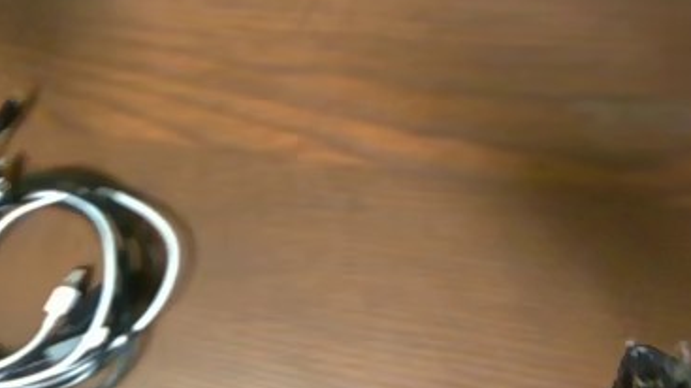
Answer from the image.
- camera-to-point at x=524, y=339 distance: 298 mm
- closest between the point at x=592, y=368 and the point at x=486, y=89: the point at x=592, y=368
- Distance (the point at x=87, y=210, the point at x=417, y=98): 196 mm
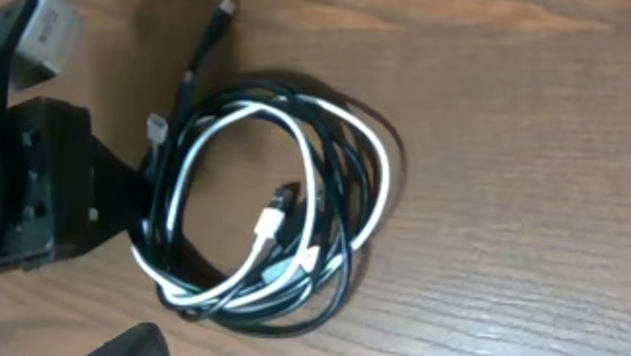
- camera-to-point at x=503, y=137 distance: 282 mm
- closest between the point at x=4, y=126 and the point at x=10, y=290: the point at x=4, y=126
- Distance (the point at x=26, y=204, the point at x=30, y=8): 86 mm
